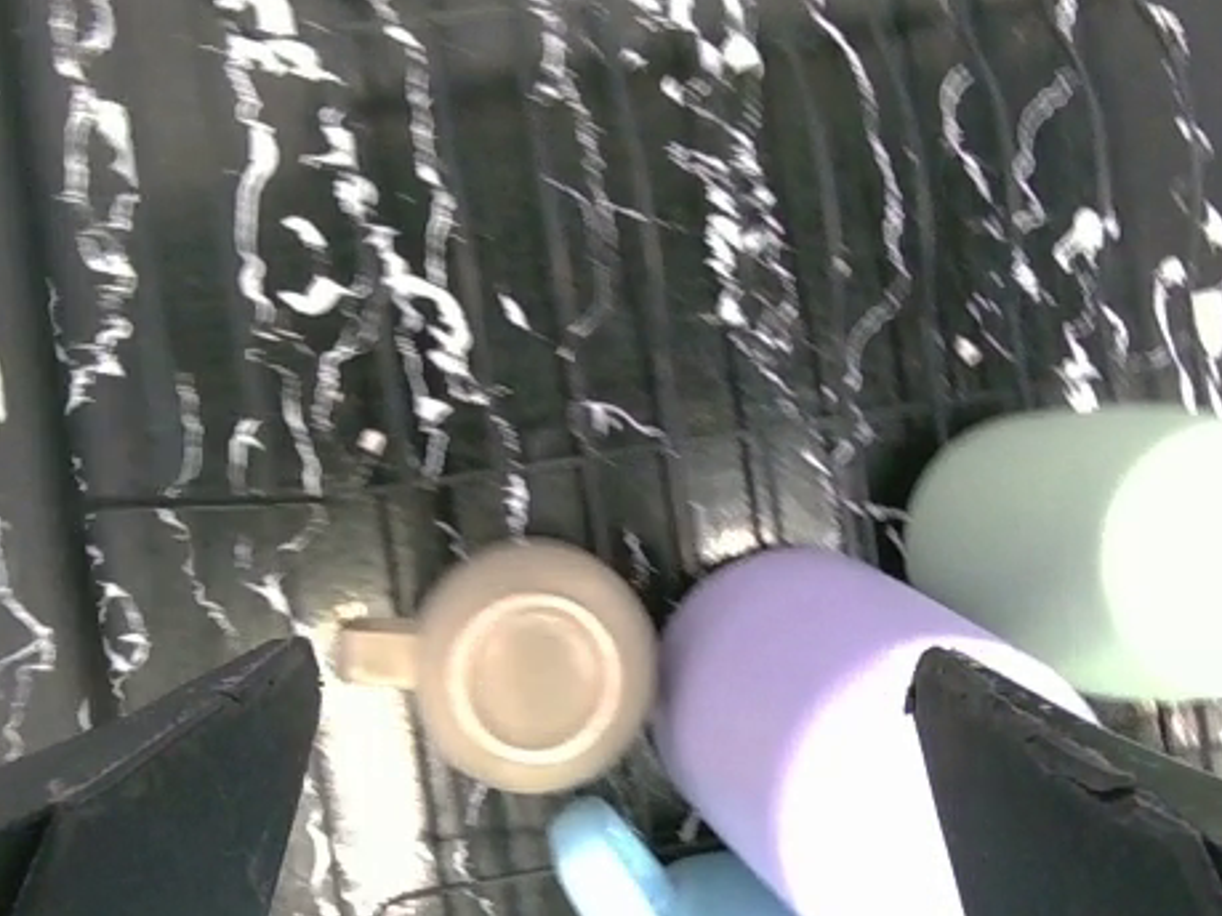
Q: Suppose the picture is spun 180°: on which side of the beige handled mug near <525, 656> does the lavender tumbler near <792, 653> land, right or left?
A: Left
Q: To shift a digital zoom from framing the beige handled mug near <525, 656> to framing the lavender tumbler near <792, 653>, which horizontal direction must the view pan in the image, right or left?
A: Right
